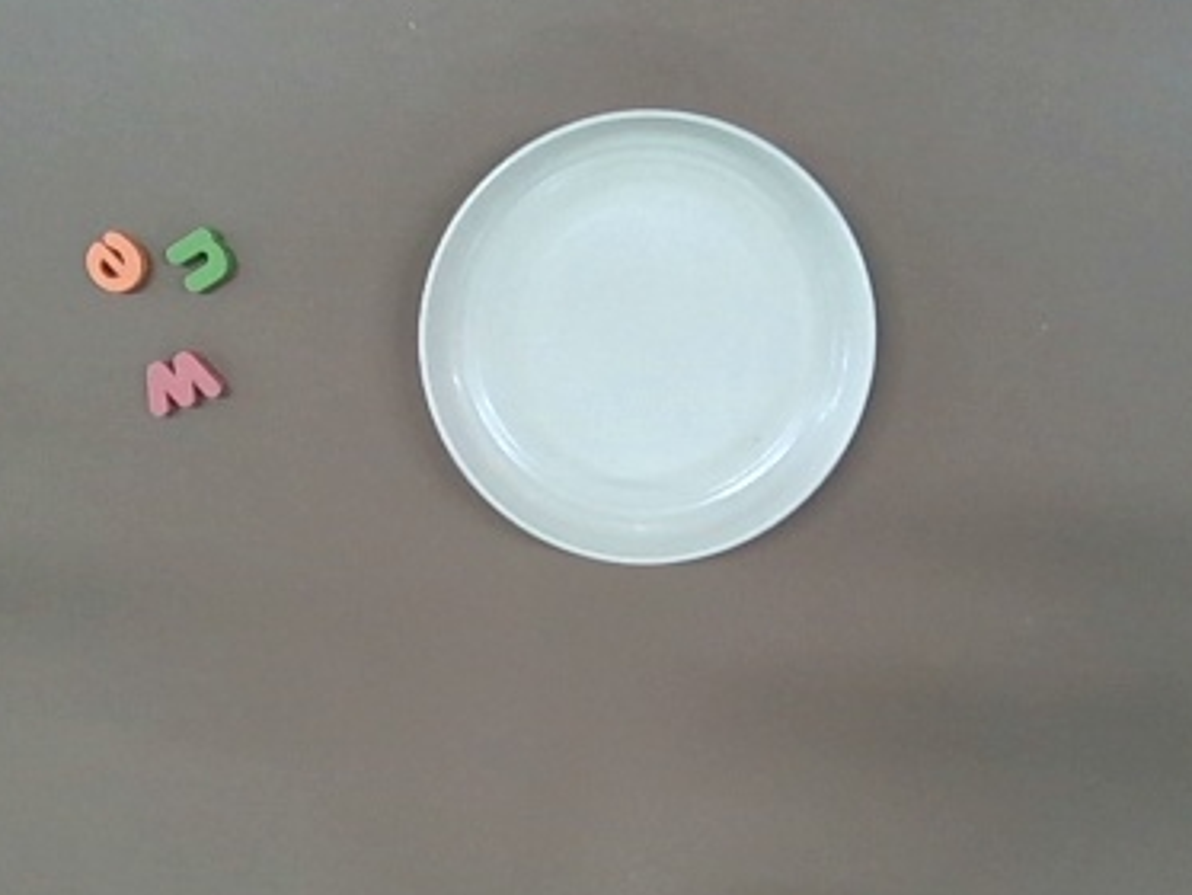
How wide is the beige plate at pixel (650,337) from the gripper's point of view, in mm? 199 millimeters
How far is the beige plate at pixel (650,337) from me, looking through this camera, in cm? 55.7 centimeters
